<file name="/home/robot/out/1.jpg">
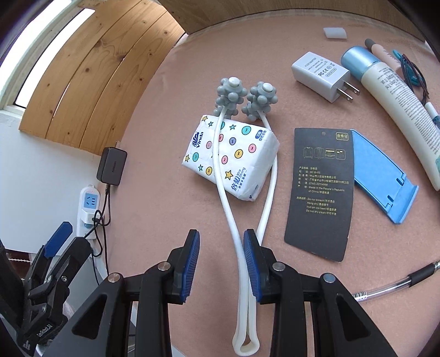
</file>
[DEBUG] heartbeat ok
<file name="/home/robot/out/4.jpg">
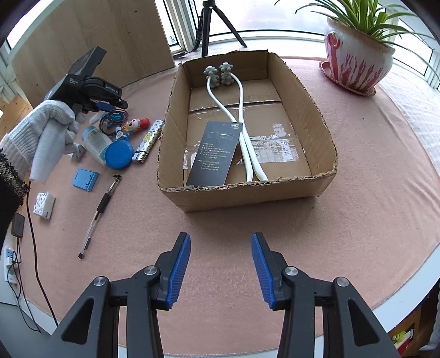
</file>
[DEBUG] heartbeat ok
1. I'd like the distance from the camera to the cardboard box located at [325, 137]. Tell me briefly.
Estimated at 15.3 cm.
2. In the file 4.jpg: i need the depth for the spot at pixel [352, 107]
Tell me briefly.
Roughly 24.3 cm.
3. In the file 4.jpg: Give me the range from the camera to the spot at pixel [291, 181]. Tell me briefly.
About 13.0 cm from the camera.
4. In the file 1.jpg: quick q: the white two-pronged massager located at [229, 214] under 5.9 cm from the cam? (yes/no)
No
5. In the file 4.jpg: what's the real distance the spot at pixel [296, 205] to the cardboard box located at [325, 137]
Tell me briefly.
Estimated: 8.2 cm.
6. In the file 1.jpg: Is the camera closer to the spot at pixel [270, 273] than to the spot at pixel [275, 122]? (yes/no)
Yes
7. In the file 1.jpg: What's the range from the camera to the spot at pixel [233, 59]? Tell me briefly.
About 18.2 cm.
